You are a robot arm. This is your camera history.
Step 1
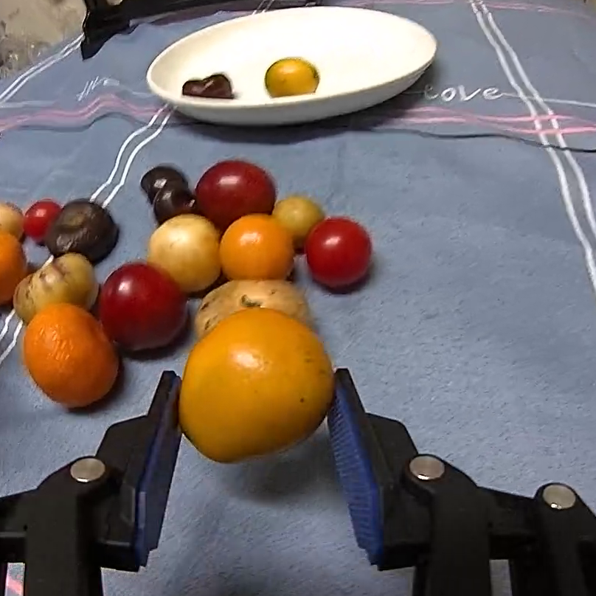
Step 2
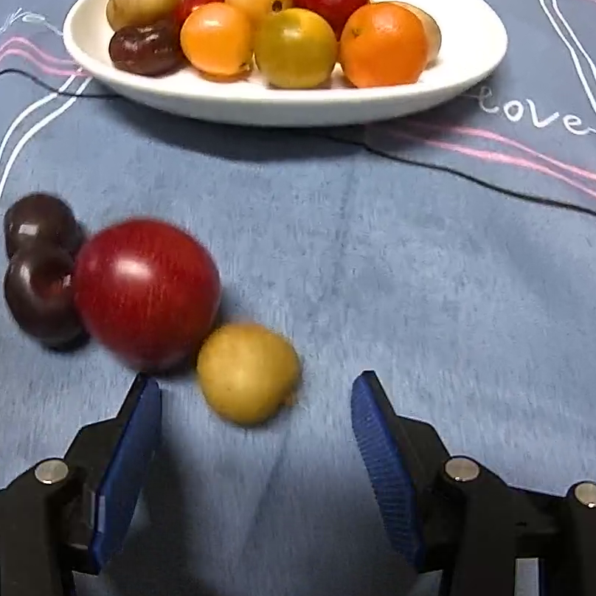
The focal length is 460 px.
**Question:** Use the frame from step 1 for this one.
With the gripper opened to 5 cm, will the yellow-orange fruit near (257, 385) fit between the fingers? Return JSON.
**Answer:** {"result": true}

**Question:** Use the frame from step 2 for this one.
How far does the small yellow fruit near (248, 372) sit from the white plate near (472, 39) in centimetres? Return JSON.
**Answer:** {"result_cm": 22.7}

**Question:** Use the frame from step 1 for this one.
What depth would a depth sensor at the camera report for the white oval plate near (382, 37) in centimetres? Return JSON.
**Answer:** {"result_cm": 39.6}

